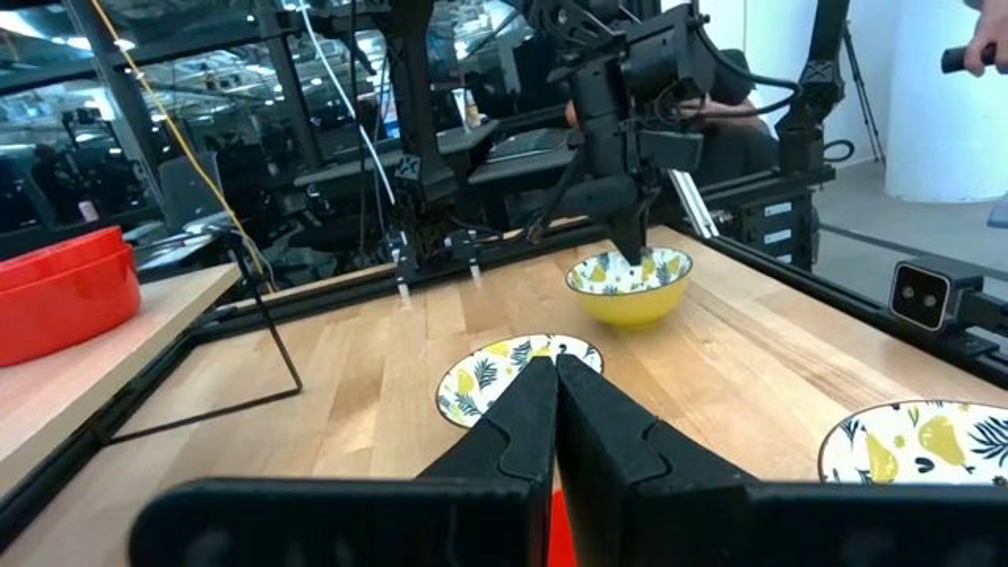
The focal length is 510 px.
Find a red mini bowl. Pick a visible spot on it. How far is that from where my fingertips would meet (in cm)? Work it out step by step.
Where the fingertips would meet: pixel (555, 378), depth ≈ 11.0 cm
Red mini bowl: pixel (60, 309), depth ≈ 31.9 cm
Ahead = object depth − fingertip depth = 31.9 − 11.0 = 20.9 cm
Right of the fingertips ≈ -29.3 cm
Down from the fingertips ≈ -0.6 cm
Straight-line distance = √(ahead² + right² + down²) = √(20.9² + (-29.3)² + (-0.6)²) = 36.0 cm
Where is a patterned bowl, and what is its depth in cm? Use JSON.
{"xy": [933, 441], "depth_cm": 24.8}
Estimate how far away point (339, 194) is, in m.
1.255
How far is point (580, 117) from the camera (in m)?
0.494
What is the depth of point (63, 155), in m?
3.083
